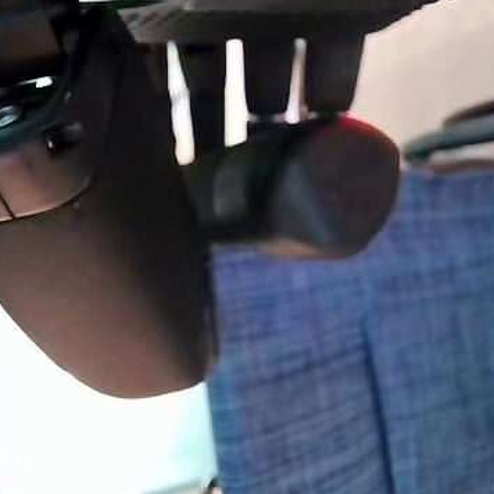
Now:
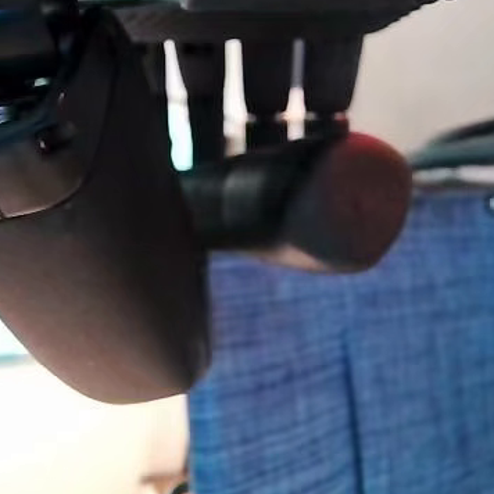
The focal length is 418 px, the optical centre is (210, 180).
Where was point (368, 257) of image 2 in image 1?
on the gripper
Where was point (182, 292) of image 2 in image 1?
on the gripper
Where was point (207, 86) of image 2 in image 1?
moved
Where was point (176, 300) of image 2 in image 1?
on the gripper
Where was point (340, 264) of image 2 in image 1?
on the gripper
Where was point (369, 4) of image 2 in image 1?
on the gripper
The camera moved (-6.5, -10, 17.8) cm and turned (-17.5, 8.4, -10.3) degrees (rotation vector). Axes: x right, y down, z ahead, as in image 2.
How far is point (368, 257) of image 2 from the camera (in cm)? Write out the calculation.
Same point in image 1: it moves with the camera, so can't triangulate
Depth ≈ 9.2 cm
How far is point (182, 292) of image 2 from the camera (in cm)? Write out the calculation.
Same point in image 1: it moves with the camera, so can't triangulate
Depth ≈ 7.6 cm
